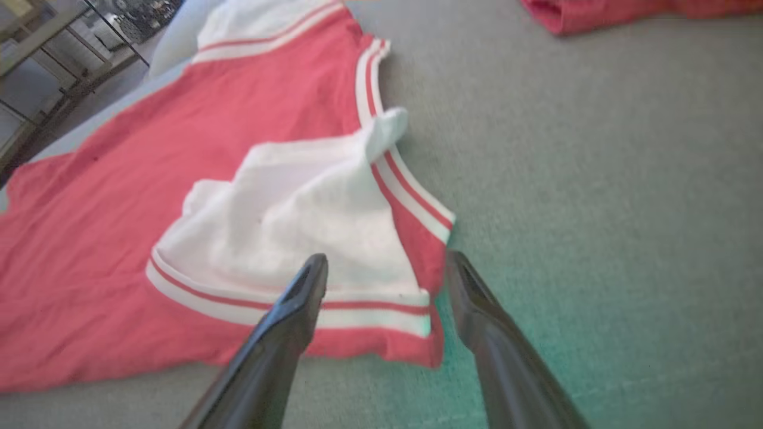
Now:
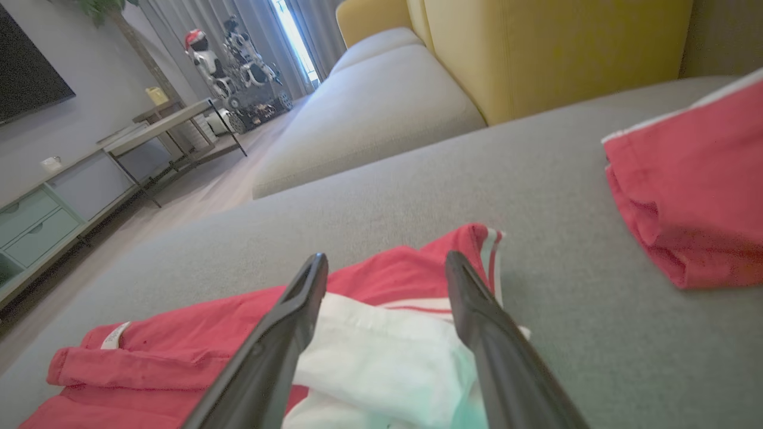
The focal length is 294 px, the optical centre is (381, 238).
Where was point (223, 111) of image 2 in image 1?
[110, 16]
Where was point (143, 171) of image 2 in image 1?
[30, 104]
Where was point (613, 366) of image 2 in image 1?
[489, 112]
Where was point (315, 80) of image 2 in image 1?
out of view
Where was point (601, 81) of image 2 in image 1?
out of view
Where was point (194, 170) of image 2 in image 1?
[93, 96]
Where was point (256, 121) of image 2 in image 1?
[155, 25]
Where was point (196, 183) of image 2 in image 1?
[99, 110]
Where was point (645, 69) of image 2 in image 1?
out of view
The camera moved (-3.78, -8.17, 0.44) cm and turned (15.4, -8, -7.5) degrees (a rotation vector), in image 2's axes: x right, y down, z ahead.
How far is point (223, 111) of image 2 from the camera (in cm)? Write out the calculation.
Match in image 1: (110, 16)
Lens distortion: too large to triangulate
Depth ≈ 324.8 cm
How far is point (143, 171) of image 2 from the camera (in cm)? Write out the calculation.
Match in image 1: (30, 104)
Lens distortion: too large to triangulate
Depth ≈ 231.9 cm
